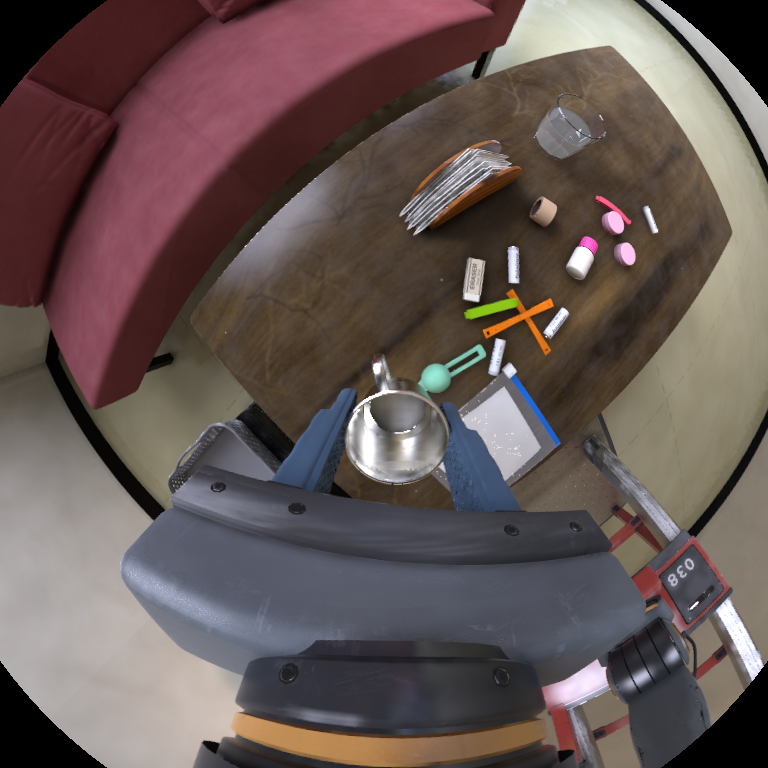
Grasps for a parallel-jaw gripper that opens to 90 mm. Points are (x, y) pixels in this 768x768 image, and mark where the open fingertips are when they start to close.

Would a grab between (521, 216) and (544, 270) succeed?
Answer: No

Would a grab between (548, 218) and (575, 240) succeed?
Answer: No

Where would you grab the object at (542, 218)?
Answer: [[523, 203], [554, 224]]

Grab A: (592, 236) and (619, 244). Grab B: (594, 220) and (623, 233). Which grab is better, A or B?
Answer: B

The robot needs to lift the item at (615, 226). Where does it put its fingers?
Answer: [[591, 217], [626, 231]]

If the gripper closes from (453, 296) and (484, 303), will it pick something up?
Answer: No

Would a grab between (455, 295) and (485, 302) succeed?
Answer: No

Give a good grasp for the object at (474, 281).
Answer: [[456, 276], [487, 282]]

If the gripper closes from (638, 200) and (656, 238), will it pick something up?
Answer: Yes

